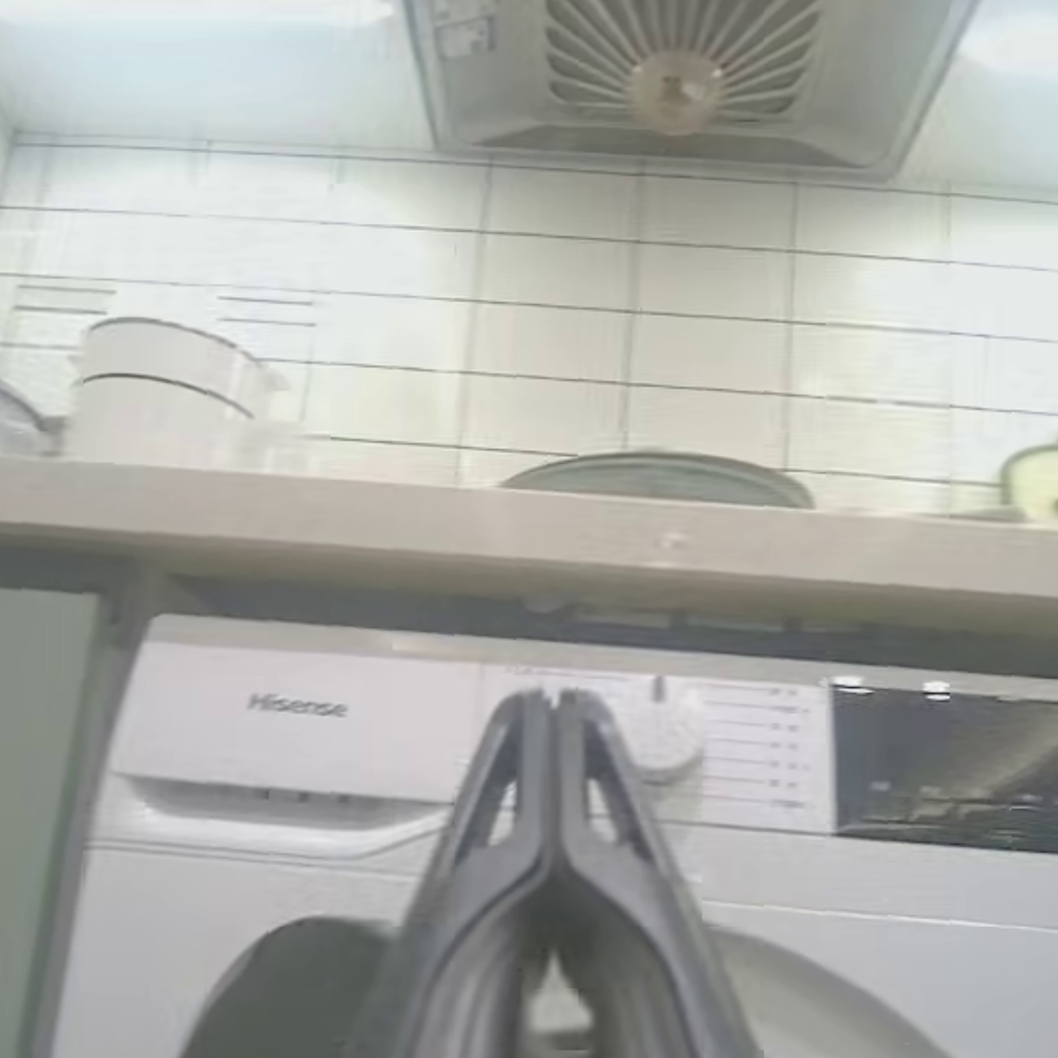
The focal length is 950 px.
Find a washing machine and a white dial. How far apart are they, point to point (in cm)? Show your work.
Washing machine: pixel (935, 828), depth ≈ 50.6 cm
White dial: pixel (660, 716), depth ≈ 50.5 cm
Gap across the image ≈ 15.9 cm
Depth gap = 50.6 - 50.5 = 0.1 cm
Distance = √(gap across the image² + depth gap²) = √(15.9² + 0.1²) = 15.9 cm
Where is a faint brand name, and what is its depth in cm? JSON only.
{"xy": [273, 703], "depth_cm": 53.0}
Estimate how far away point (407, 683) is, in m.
0.53
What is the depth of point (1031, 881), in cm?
49.8
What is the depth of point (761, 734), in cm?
52.3
